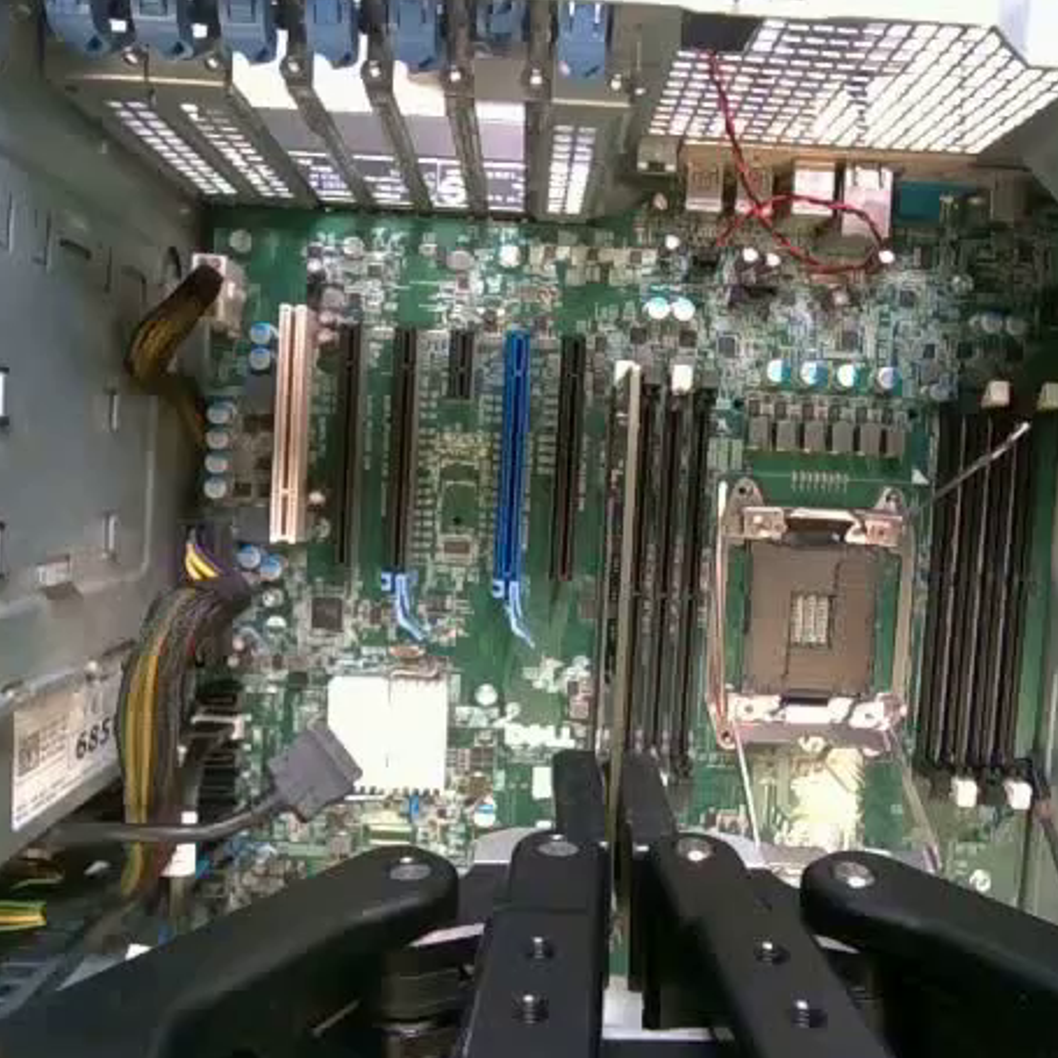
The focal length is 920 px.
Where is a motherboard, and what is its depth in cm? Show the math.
Position in the image: (554, 489)
Endpoints: (235, 554), (937, 550)
Span in pixels = √((937 − 235)² + (554 − 550)²) = 702 px
Real span ≈ 26.2 cm
Depth = focal length × real span ÷ span in pixels = 920 × 26.2 ÷ 702 = 34.3 cm
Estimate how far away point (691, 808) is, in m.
0.35
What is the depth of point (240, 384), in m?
0.34
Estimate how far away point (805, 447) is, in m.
0.34
